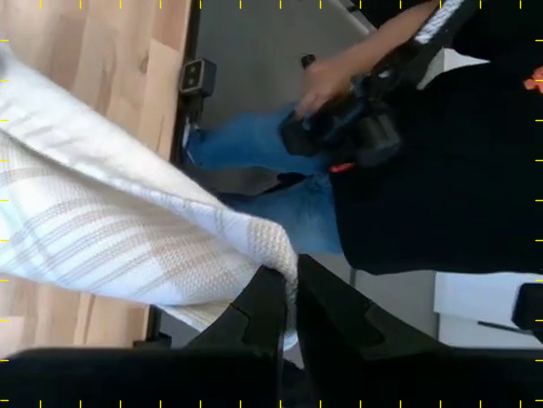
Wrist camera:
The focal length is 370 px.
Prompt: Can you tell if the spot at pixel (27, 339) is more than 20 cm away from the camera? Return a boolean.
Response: True

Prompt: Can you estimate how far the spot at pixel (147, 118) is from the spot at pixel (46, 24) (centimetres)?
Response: 15.3 cm

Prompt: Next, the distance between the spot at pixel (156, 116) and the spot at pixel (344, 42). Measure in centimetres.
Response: 216.8 cm

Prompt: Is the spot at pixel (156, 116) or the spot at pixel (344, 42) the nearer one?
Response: The spot at pixel (156, 116)

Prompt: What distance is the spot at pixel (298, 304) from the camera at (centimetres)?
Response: 8.9 cm

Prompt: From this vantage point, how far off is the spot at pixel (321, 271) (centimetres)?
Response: 9.1 cm

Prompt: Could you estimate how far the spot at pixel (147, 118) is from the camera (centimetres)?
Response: 49.6 cm

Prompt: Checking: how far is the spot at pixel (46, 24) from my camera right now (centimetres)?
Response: 40.1 cm

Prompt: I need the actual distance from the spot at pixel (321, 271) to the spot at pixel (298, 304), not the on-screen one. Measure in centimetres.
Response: 1.0 cm

